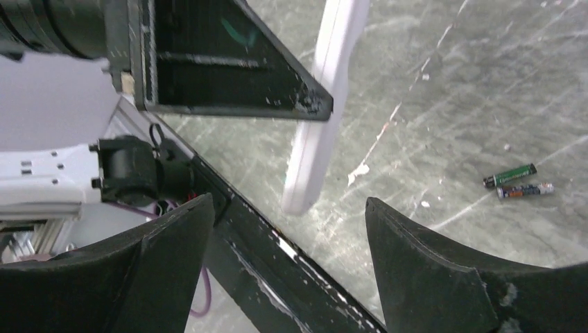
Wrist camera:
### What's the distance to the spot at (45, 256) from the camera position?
approximately 71.5 cm

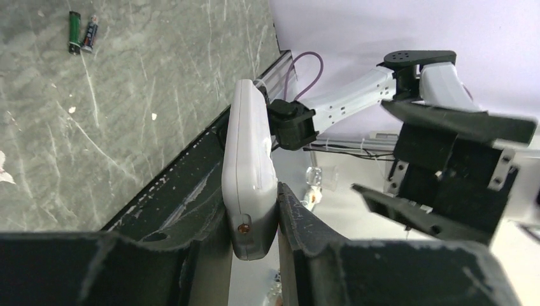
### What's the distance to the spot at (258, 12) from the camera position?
approximately 61.5 cm

